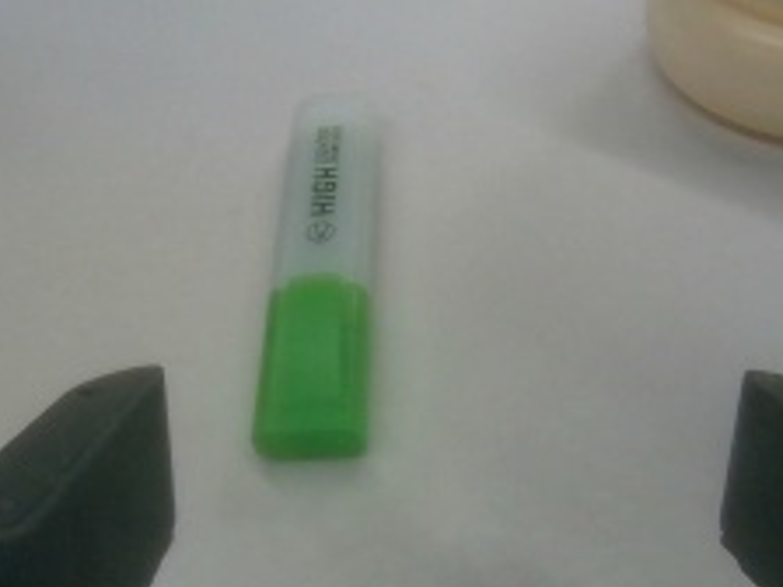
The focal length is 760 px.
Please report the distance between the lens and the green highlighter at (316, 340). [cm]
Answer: 17.2 centimeters.
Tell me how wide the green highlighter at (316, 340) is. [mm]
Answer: 23 millimeters.
